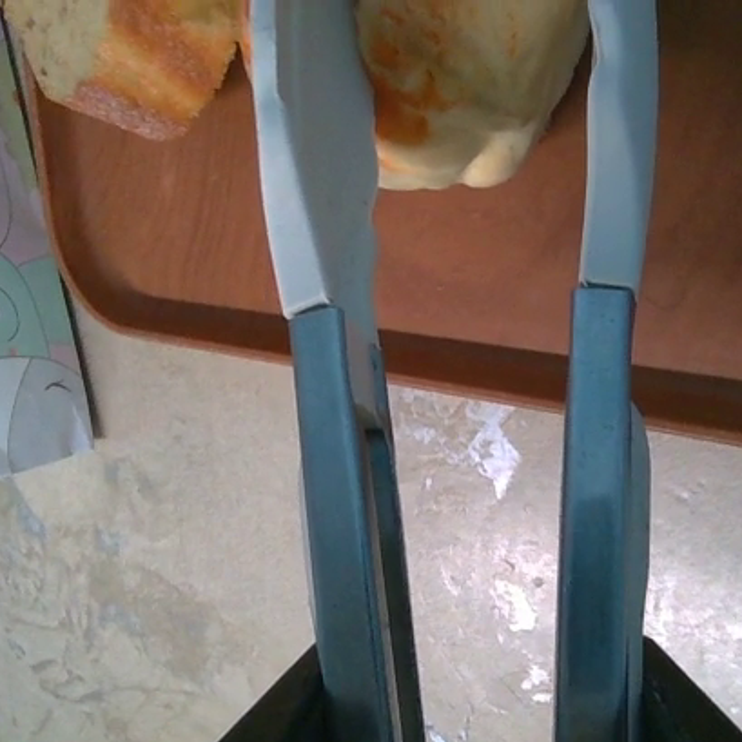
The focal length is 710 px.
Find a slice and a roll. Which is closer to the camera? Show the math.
Slice: pixel (127, 64), depth ≈ 15.5 cm
Roll: pixel (454, 91), depth ≈ 11.6 cm
Depths: 11.6 < 15.5
Closer to the camera: roll
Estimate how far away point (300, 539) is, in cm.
22.0
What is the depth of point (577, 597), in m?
0.077
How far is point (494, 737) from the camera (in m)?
0.203
